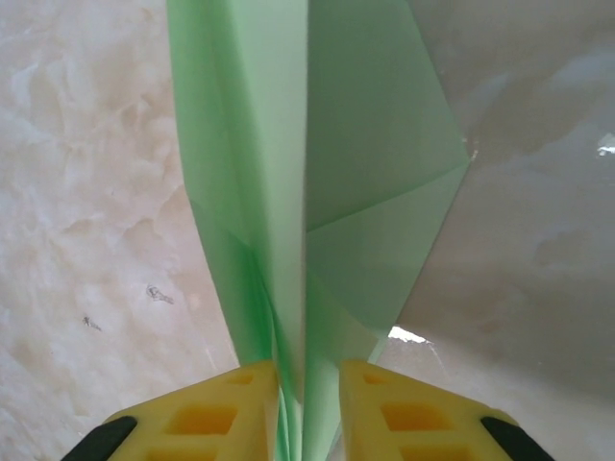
- closer: the spot at pixel (359,84) or the spot at pixel (158,70): the spot at pixel (359,84)
- closer: the spot at pixel (193,204) or the paper seen at (375,144): the paper seen at (375,144)
- closer: the spot at pixel (71,133) or the spot at pixel (171,403): the spot at pixel (171,403)
- lens-to-spot at pixel (383,150) distance: 9.5 cm
- the spot at pixel (289,162) camera range: 10.8 cm
- distance from the spot at pixel (359,84) to the paper seen at (375,144): 1.5 cm
